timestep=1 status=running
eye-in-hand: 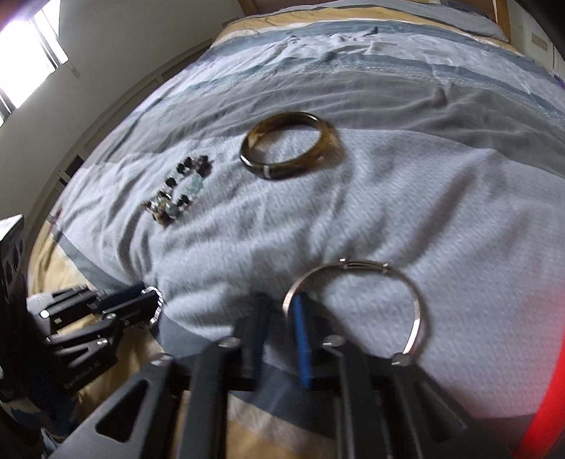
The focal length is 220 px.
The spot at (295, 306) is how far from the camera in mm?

99 millimeters

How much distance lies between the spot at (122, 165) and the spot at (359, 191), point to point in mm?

384 millimeters

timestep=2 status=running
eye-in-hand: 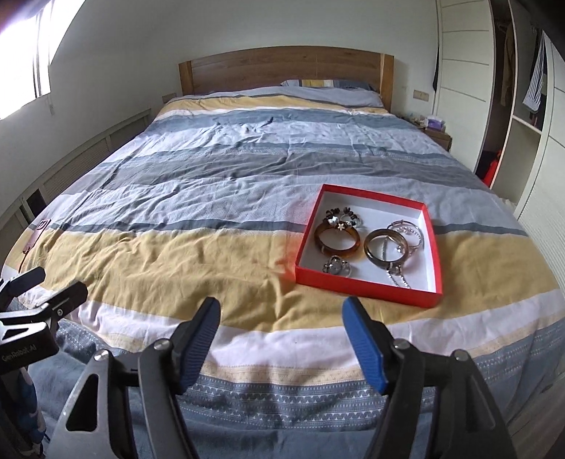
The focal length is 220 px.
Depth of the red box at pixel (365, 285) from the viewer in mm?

256 millimeters

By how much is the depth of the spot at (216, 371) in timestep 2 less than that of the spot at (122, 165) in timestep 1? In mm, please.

113 millimeters

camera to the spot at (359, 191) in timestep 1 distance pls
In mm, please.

132 millimeters

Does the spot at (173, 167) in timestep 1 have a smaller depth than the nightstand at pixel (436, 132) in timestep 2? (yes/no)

yes

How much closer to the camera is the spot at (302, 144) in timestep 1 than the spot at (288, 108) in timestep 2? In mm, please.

1052 millimeters

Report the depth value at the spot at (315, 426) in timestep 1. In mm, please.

69 millimeters

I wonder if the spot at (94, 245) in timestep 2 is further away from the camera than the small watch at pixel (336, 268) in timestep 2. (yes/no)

yes

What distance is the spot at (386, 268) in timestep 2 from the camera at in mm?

307 millimeters

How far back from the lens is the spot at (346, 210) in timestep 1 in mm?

127 millimeters

